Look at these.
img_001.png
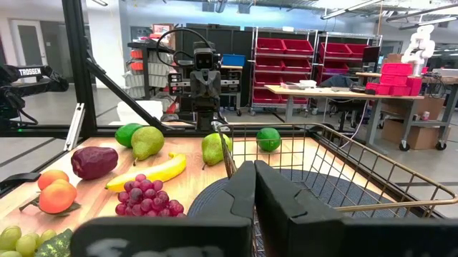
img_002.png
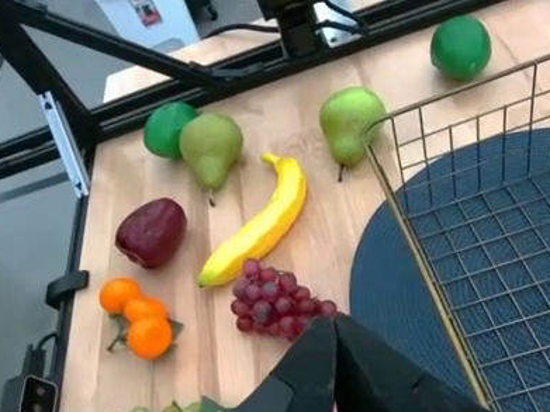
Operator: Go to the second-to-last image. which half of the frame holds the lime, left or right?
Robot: left
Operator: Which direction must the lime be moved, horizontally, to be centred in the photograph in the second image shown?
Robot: left
